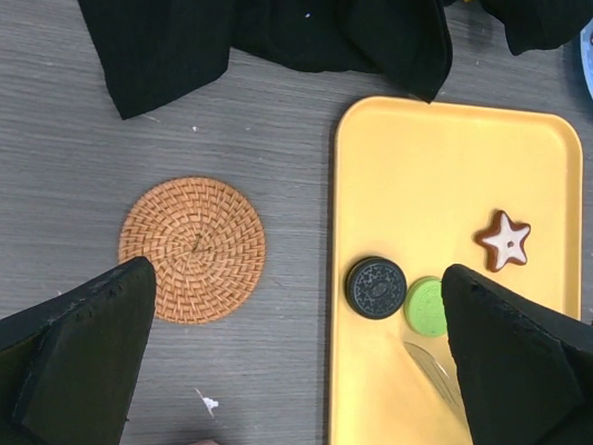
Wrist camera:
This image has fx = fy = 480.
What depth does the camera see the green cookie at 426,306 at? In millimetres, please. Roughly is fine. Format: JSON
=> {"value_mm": 365}
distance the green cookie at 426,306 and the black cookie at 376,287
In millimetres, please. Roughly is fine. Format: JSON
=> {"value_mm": 47}
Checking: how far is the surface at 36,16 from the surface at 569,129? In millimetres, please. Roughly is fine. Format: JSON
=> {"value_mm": 405}
